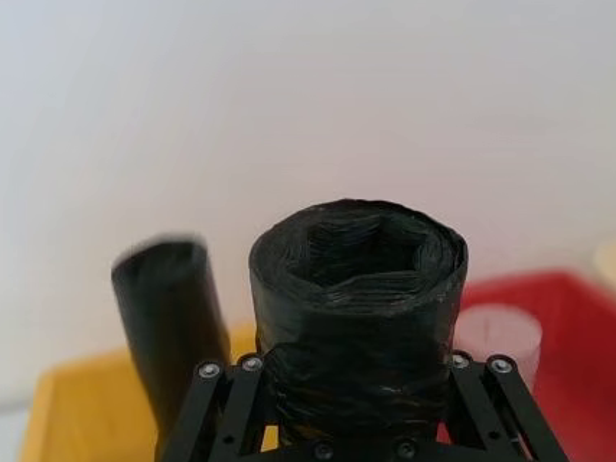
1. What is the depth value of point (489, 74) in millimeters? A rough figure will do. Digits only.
408
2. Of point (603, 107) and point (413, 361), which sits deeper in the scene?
point (603, 107)
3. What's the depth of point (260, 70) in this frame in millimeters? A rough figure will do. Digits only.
369
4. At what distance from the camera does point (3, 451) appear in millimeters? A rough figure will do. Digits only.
365
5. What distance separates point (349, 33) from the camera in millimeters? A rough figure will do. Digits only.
374
